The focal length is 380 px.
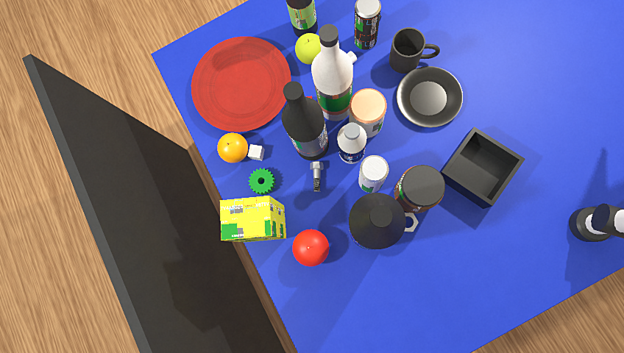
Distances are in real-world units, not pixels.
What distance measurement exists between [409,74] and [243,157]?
1.365 ft

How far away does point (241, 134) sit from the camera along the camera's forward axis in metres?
0.890

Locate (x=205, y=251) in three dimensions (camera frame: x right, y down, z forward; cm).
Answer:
(-32.1, 22.6, 115.6)

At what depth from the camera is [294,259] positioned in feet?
2.705

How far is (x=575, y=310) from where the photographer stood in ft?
4.311

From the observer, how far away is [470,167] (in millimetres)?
822

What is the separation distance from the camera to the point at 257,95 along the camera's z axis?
90.1 centimetres

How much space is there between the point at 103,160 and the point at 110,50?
3.528ft

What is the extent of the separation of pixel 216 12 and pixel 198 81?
36.40 inches

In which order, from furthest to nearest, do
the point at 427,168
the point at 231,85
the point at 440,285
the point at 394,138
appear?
the point at 231,85, the point at 394,138, the point at 440,285, the point at 427,168

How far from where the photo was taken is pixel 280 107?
86.9 cm

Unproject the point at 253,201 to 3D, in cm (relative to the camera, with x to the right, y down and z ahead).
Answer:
(-10.6, 4.5, 69.3)

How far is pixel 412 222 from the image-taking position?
0.812m

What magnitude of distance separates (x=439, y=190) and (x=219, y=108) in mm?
526

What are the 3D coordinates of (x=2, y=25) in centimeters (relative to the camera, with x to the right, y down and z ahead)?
(-143.2, -70.0, 177.2)

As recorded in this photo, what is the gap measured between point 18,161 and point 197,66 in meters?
1.234

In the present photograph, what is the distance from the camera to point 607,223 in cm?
66.9

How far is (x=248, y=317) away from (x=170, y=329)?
485 mm

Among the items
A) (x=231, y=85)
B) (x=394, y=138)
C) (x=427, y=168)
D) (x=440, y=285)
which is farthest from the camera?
(x=231, y=85)

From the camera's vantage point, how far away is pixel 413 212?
789mm

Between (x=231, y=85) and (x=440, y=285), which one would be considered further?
(x=231, y=85)

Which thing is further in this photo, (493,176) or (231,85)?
(231,85)

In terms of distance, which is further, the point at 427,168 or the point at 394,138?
the point at 394,138
